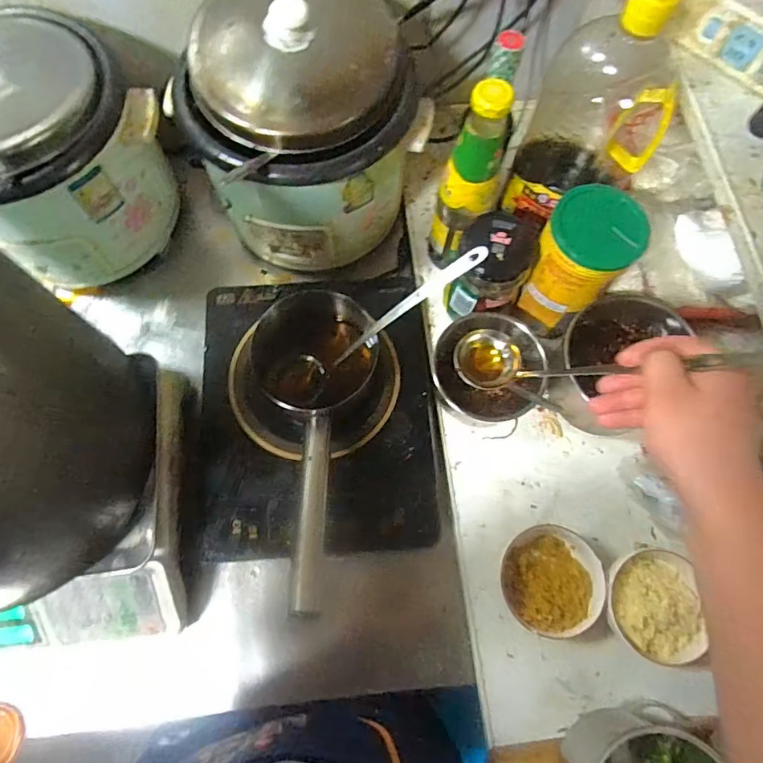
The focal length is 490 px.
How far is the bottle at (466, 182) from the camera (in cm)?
55.8
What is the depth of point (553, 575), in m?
0.527
